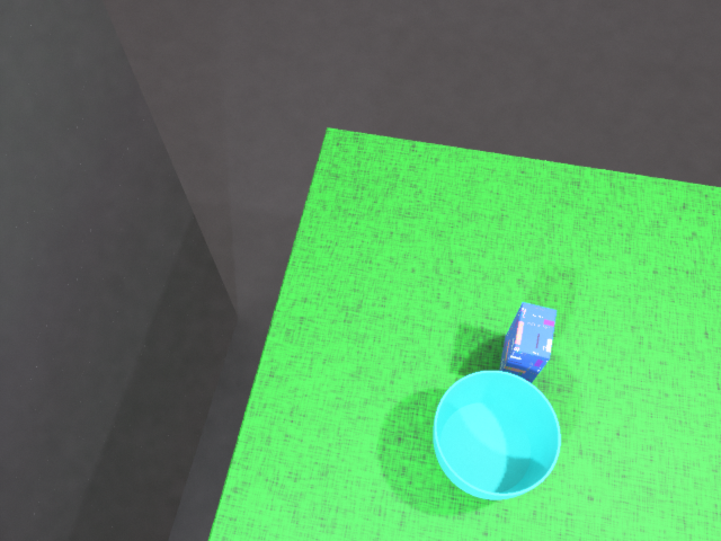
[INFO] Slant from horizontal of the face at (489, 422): 0 degrees
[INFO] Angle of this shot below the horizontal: 62 degrees
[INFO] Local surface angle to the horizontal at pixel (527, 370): 90 degrees
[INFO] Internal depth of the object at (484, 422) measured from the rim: 6.6 cm
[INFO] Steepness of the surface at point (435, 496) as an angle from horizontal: 0 degrees
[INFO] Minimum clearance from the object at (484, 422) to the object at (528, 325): 1.8 cm
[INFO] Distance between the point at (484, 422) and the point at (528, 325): 11.5 cm
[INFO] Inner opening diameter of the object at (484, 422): 11.0 cm
